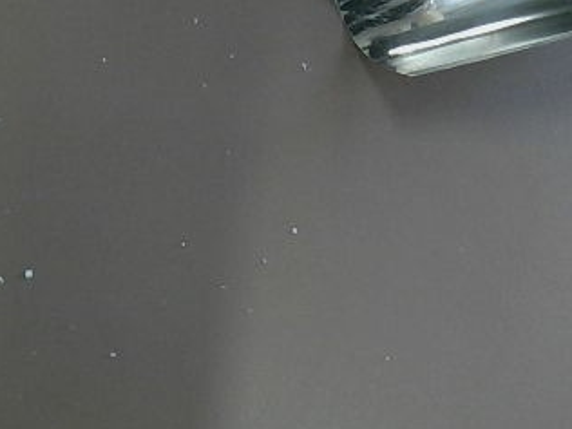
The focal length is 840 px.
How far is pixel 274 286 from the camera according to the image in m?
0.329

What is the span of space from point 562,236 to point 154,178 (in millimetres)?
159

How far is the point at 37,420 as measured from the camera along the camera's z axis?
1.115ft

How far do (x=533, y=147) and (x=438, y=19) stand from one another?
0.202ft

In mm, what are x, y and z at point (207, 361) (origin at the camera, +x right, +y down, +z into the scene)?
(-30, 57, 332)

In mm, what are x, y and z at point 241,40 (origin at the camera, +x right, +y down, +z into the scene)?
(-16, -66, 327)

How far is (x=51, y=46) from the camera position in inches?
13.18

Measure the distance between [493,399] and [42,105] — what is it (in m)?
0.207

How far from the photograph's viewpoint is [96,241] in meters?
0.335

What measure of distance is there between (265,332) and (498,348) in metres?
0.092

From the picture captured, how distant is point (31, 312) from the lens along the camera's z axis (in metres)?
0.339

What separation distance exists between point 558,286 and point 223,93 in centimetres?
15.0

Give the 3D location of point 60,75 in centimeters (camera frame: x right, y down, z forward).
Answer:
(-8.4, -5.3, 33.5)

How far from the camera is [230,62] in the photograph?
0.328 meters

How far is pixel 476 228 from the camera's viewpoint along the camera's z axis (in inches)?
12.58

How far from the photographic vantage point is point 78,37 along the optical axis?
0.334m

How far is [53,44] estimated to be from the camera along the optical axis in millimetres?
335

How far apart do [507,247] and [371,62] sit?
0.291 ft
